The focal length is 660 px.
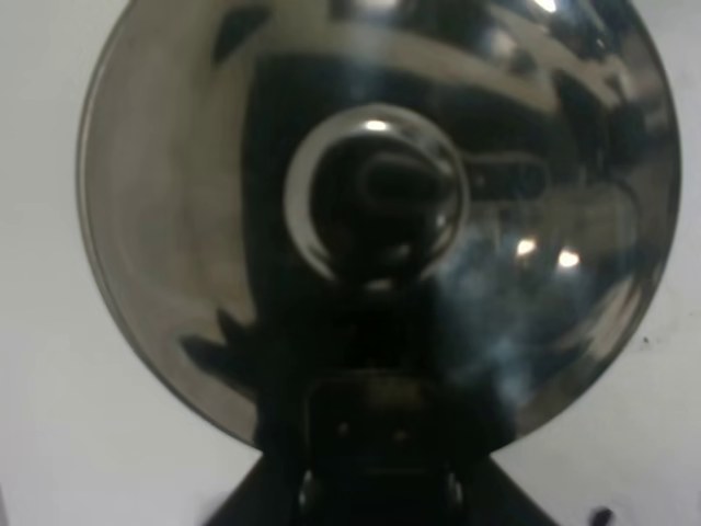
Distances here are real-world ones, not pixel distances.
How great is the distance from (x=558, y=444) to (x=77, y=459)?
0.272m

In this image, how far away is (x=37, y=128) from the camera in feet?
1.089

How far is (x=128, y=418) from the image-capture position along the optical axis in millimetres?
354

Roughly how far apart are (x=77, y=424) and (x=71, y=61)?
0.195 meters

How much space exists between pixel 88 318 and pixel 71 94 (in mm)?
113

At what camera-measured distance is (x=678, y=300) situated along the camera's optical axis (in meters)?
0.220

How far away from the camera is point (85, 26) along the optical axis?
305 mm

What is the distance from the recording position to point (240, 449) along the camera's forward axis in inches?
12.81

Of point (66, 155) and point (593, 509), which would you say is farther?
point (66, 155)

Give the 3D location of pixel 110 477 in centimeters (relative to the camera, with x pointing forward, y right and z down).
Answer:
(37.3, -13.7, 11.6)

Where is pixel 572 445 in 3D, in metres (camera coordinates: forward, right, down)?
(0.247, 0.080, 0.066)

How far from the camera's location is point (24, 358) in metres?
0.380

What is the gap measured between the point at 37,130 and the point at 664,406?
305mm

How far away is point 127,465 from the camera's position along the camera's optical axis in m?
0.364

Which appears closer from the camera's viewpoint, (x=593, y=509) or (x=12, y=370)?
(x=593, y=509)

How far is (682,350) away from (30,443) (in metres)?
0.358

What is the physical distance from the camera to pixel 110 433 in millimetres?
363

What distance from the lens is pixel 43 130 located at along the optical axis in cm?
33.1

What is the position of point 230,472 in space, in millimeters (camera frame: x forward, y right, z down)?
(331, -62, 102)

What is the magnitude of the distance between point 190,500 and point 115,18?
0.238m
